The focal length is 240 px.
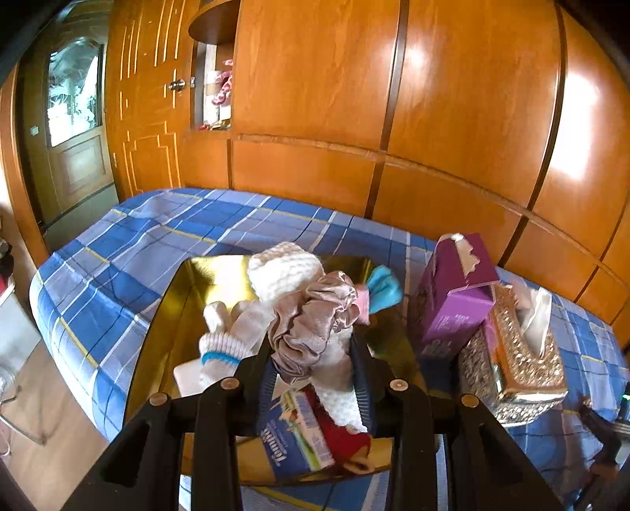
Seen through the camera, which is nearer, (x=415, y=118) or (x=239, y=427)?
(x=239, y=427)

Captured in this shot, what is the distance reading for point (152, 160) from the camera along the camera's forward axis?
1.075 m

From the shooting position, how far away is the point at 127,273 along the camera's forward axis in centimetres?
33.7

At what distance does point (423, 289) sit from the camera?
285mm

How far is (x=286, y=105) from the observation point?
0.449m

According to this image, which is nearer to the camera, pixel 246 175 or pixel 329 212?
pixel 329 212

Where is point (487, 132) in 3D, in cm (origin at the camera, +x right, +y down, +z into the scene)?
(35.9, -29.3, 33.7)

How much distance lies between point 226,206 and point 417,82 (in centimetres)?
51.4

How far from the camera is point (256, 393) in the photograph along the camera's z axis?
72 millimetres

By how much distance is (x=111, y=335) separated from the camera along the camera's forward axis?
24.3 cm

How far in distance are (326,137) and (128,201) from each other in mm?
611

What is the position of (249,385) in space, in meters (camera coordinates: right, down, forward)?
(-0.022, 0.039, 0.075)

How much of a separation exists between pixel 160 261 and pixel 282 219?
0.265 meters

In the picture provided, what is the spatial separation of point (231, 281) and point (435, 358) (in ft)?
0.994

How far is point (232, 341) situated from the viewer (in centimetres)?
19.7

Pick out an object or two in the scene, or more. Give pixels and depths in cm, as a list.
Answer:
- beige satin scrunchie [311, 326]: 9.3 cm

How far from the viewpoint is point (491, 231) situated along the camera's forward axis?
458 mm

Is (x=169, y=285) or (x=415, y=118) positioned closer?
(x=169, y=285)
